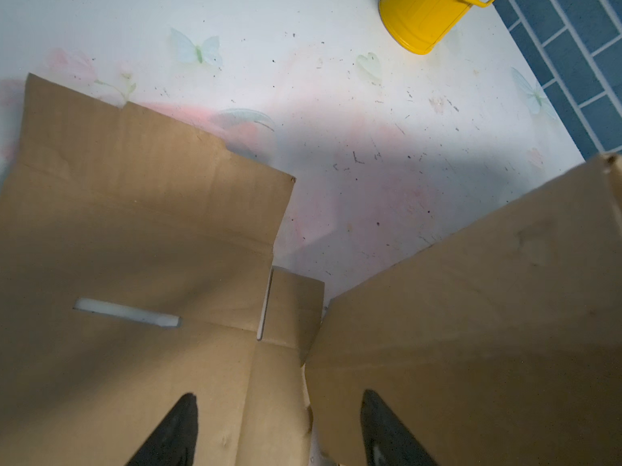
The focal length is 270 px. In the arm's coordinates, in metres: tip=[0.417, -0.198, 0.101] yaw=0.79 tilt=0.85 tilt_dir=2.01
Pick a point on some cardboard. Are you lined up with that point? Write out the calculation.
Cardboard: pixel (132, 217)
Spot straight below the gripper: (223, 377)
Gap right in the image ≈ -0.064 m
Gap up in the image ≈ 0.090 m
Image right, in the arm's axes = (cos(yaw), sin(yaw)) = (cos(0.79), sin(0.79)) = (0.704, 0.710)
Image up, in the arm's axes = (-sin(yaw), cos(yaw)) = (-0.710, 0.704)
Move = gap right × image right + gap up × image up = -0.064 × (0.704, 0.710) + 0.090 × (-0.710, 0.704) = (-0.109, 0.018) m
New position = tip + move = (0.417, -0.198) + (-0.109, 0.018) = (0.308, -0.180) m
Length of the move = √((-0.109)² + 0.018²) = 0.110 m
Lined up (within 0.02 m)? 0.110 ≥ 0.02, so no
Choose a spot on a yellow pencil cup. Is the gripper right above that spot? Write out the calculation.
Yellow pencil cup: pixel (420, 9)
Spot straight below the gripper: (223, 377)
Gap right in the image ≈ 0.198 m
Gap up in the image ≈ 0.358 m
Image right, in the arm's axes = (cos(yaw), sin(yaw)) = (cos(0.79), sin(0.79)) = (0.704, 0.710)
Image up, in the arm's axes = (-sin(yaw), cos(yaw)) = (-0.710, 0.704)
Move = gap right × image right + gap up × image up = 0.198 × (0.704, 0.710) + 0.358 × (-0.710, 0.704) = (-0.115, 0.393) m
New position = tip + move = (0.417, -0.198) + (-0.115, 0.393) = (0.302, 0.195) m
Length of the move = √((-0.115)² + 0.393²) = 0.409 m
Lined up (within 0.02 m)? 0.409 ≥ 0.02, so no
